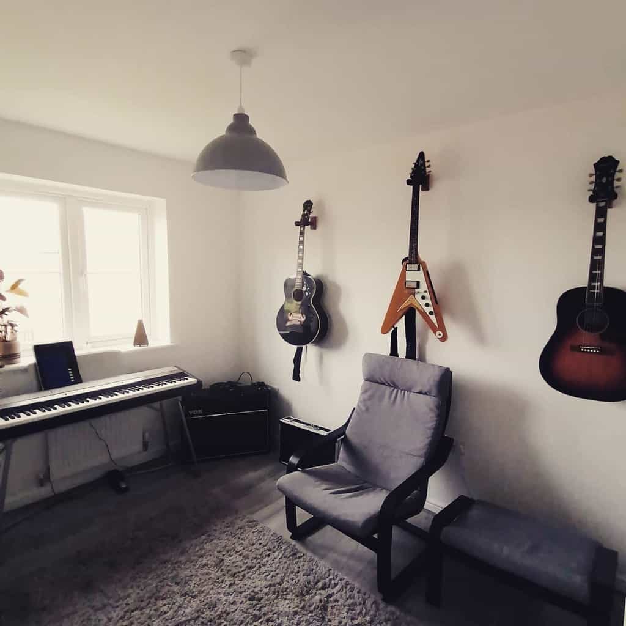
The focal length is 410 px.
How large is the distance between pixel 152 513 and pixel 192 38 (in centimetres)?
257

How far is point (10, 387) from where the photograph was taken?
253 centimetres

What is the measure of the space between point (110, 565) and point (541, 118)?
3.21 meters

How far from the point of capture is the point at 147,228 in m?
3.37

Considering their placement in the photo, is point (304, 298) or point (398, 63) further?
point (304, 298)

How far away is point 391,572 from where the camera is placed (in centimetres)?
203

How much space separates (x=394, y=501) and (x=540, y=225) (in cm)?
159

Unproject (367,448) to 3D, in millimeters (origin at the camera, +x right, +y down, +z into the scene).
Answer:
(330, 825, 2471)

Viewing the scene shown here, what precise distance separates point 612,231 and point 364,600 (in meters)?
2.09

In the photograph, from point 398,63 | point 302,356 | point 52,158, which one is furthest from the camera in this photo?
point 302,356

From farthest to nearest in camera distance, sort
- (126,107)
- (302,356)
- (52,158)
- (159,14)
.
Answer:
(302,356) → (52,158) → (126,107) → (159,14)

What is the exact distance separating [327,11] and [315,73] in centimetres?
41

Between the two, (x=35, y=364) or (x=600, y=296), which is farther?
(x=35, y=364)

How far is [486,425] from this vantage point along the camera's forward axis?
237cm

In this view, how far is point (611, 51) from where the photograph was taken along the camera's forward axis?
1.56 metres

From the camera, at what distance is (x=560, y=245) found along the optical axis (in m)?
2.07

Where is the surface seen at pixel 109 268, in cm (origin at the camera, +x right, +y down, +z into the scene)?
(-159, -35, 318)

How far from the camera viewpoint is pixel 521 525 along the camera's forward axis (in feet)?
6.25

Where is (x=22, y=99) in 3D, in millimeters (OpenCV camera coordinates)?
(-1491, -1095, 2084)

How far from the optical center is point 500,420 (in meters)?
2.32

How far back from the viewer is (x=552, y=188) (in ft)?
6.82

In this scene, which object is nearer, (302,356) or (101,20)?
(101,20)

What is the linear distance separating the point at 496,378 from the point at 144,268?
2.77 metres
